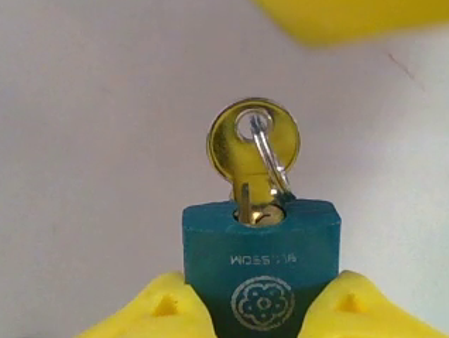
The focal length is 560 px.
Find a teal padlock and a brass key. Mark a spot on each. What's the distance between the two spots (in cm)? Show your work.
Teal padlock: at (261, 267), depth ~ 8.5 cm
Brass key: at (252, 143), depth ~ 8.9 cm
Offset across the image ~ 1.9 cm
Depth offset = 8.9 - 8.5 = 0.4 cm
Straight-line distance = sqrt(offset across the image**2 + depth offset**2) = sqrt(1.9**2 + 0.4**2) = 1.9 cm
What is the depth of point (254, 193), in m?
0.089
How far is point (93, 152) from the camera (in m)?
0.313
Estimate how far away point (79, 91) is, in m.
0.340
